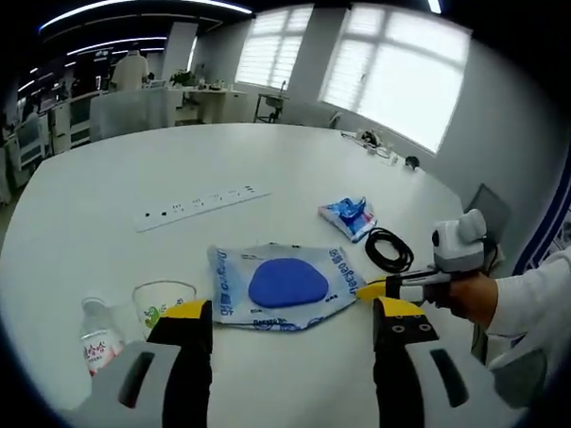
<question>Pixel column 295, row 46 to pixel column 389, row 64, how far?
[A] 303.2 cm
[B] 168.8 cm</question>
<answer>[B] 168.8 cm</answer>
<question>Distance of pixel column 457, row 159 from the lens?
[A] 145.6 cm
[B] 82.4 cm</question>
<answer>[A] 145.6 cm</answer>
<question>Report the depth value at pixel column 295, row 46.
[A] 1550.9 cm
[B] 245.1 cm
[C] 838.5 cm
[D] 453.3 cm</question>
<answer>[B] 245.1 cm</answer>
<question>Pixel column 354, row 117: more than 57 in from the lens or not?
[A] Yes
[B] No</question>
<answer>[A] Yes</answer>
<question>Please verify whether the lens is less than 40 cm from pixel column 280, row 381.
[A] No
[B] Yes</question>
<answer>[B] Yes</answer>
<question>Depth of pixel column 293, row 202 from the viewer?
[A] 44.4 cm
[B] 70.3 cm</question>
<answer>[A] 44.4 cm</answer>
